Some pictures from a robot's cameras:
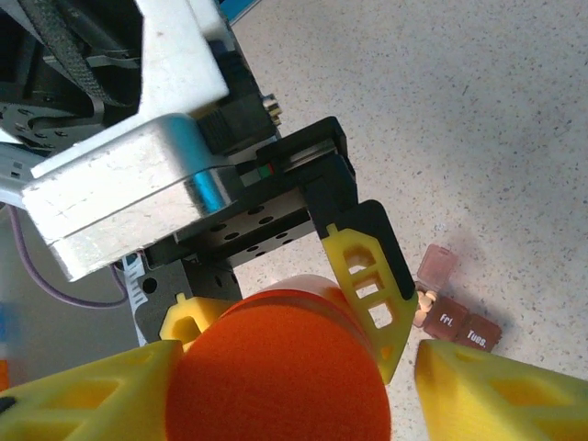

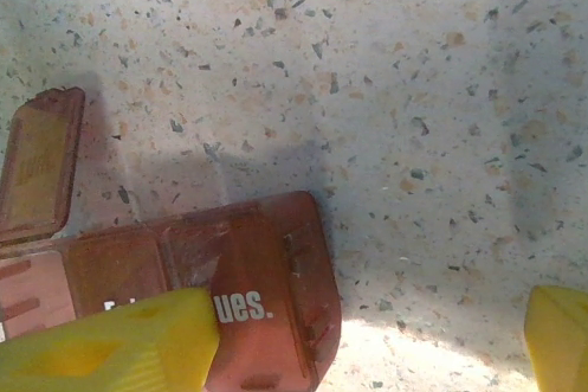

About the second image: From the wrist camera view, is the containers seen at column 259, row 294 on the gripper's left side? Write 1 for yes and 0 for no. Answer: 1
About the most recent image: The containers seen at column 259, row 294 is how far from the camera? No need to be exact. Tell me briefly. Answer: The containers seen at column 259, row 294 has a depth from the camera of 4 in.
